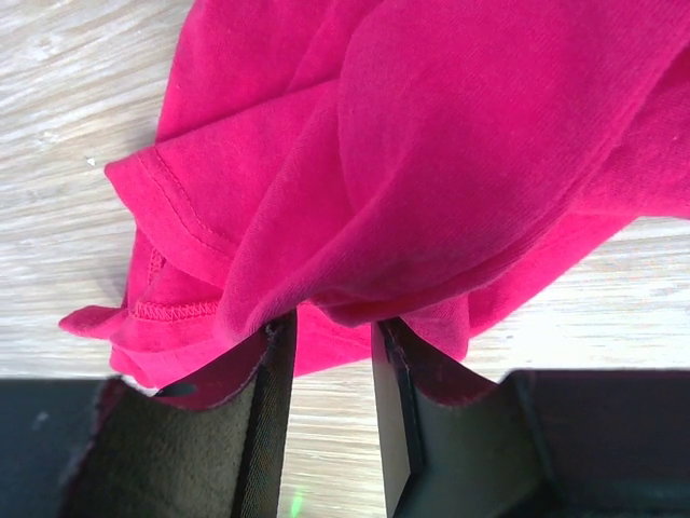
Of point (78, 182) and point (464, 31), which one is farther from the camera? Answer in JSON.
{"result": "point (78, 182)"}

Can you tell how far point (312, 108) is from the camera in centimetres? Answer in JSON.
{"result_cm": 11.4}

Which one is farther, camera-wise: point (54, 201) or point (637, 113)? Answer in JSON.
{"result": "point (54, 201)"}

